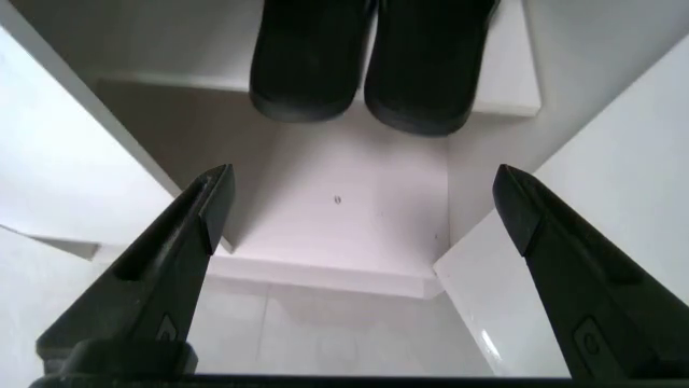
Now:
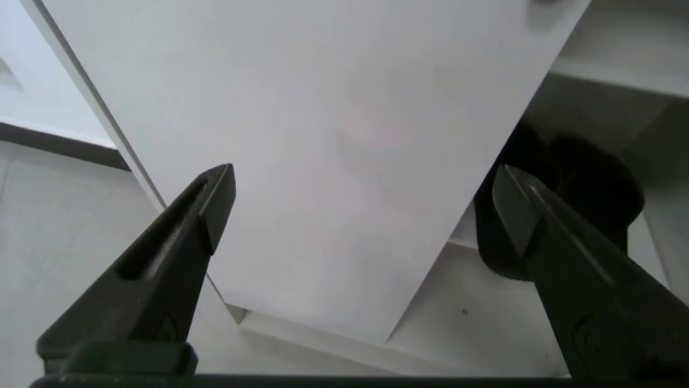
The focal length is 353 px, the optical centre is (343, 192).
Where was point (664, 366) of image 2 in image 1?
on the gripper
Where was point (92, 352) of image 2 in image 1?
on the gripper
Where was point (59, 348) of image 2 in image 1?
on the gripper
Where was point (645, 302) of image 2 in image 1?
on the gripper
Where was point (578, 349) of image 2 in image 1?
on the gripper
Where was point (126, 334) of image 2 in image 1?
on the gripper
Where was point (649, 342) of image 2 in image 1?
on the gripper
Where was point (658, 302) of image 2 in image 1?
on the gripper
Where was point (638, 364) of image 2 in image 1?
on the gripper
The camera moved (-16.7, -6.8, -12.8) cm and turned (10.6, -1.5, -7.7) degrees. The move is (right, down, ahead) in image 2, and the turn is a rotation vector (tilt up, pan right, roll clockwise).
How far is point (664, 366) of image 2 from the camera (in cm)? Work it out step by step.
In image 1: it moves with the camera, so can't triangulate
Estimated depth ≈ 6.1 cm
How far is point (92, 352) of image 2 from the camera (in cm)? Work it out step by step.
In image 1: it moves with the camera, so can't triangulate
Estimated depth ≈ 5.7 cm
